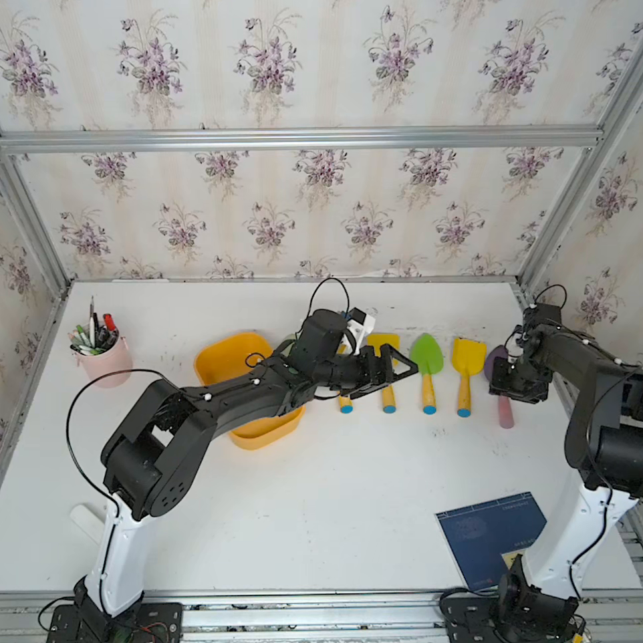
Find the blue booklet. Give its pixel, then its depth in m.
(476, 536), 0.835 m
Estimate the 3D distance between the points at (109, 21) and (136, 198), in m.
0.35
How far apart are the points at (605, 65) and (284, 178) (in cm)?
62.8
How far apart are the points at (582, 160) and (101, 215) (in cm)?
104.7
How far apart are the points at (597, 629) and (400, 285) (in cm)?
78.5
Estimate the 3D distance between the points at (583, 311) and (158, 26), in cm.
103.5
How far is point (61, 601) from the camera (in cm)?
74.1
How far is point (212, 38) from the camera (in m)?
0.85
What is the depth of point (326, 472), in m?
0.92
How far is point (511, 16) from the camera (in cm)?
83.6
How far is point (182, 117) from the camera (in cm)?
95.9
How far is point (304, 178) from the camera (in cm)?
107.0
